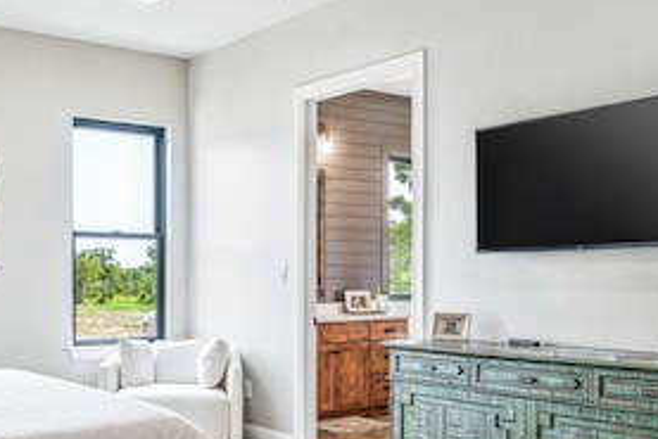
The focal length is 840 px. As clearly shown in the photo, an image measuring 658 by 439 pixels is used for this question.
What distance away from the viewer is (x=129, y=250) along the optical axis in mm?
6198

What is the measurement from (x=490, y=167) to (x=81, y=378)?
3128mm

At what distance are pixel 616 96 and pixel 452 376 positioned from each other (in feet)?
4.67

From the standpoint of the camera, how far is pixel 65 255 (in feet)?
18.7

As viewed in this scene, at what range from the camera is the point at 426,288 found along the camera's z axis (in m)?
4.76

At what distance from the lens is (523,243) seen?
4.27m

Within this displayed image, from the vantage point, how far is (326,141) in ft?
24.2

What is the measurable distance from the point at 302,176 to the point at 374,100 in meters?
2.35

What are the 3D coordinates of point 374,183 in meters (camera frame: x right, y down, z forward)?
(0.37, -0.30, 7.82)

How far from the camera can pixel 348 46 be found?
209 inches

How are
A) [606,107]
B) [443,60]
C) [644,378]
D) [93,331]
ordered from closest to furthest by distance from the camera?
[644,378]
[606,107]
[443,60]
[93,331]

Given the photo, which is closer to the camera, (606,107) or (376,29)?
(606,107)

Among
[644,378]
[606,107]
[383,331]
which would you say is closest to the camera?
[644,378]

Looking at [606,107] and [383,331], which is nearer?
[606,107]

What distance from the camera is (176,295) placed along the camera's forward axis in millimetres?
6404

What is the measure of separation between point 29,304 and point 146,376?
943mm

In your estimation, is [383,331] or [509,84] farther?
[383,331]

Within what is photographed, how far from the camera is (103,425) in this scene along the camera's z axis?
104 inches

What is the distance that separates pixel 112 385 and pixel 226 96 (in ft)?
7.44

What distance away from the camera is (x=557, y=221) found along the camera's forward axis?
163 inches

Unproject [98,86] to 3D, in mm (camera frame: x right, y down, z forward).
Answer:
(-1674, -973, 6010)

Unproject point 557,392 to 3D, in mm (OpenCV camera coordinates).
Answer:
(898, 712, 3610)

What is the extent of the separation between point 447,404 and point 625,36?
5.87ft
